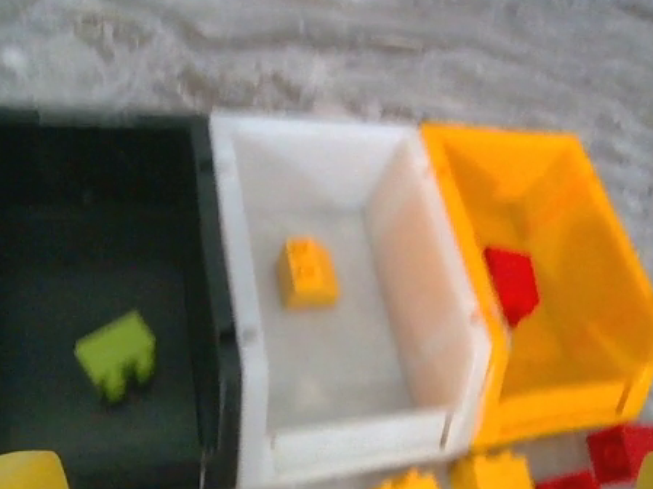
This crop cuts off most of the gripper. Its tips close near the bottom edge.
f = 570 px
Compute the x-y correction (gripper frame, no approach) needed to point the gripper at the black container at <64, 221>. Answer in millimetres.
Go 161 mm left and 43 mm down.
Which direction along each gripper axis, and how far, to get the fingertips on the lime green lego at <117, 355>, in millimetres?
The gripper should go 108 mm left, 79 mm down and 152 mm forward.
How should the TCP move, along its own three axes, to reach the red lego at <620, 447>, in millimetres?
In the end effector's frame, the offset from the fingertips to the red lego at <620, 447> is 163 mm right, 169 mm down and 193 mm forward.
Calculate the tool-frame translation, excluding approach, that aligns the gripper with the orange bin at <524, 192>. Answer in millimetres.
The alignment correction needed for the orange bin at <524, 192> in the tool frame is 126 mm right and 55 mm down.
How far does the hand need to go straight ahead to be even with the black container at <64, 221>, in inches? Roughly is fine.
9 in more.
